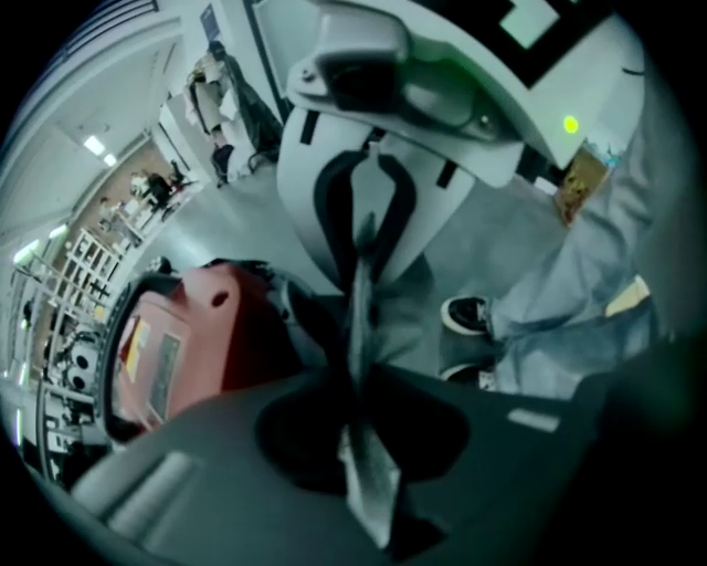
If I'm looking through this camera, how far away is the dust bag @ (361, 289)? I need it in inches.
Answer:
4.4 in.
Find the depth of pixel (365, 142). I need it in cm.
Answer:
6.9 cm.
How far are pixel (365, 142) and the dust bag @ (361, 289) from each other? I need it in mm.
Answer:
86 mm.
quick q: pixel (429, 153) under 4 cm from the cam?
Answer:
No.
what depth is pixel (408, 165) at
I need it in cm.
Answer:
7.5 cm.
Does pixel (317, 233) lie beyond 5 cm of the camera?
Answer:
Yes.
